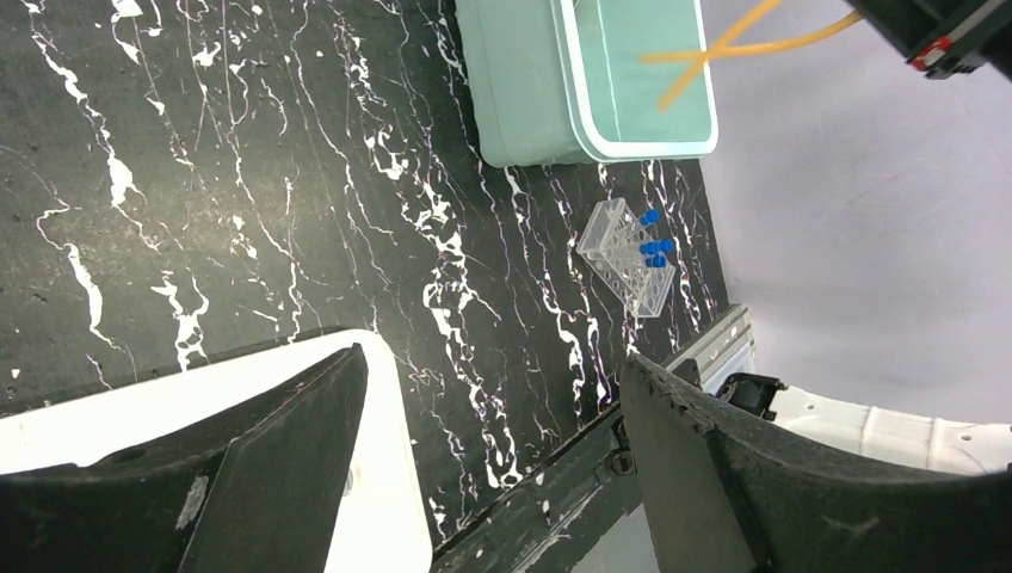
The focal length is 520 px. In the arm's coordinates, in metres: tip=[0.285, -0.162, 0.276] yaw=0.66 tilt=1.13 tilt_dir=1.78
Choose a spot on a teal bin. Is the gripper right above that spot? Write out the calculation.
Teal bin: at (567, 94)
Going straight down, the gripper lands at: (230, 340)
Offset right in the picture ≈ 0.180 m
Offset up in the picture ≈ 0.176 m
Picture right, in the arm's axes = (cos(yaw), sin(yaw)) = (cos(0.66), sin(0.66)) = (0.790, 0.613)
Picture up, in the arm's axes = (-sin(yaw), cos(yaw)) = (-0.613, 0.790)
Move = offset right * picture right + offset up * picture up = 0.180 * (0.790, 0.613) + 0.176 * (-0.613, 0.790) = (0.034, 0.249) m
New position = tip + move = (0.285, -0.162) + (0.034, 0.249) = (0.319, 0.087) m
Length of the move = sqrt(0.034^2 + 0.249^2) = 0.251 m
Lined up (within 0.02 m)? 0.251 >= 0.02, so no
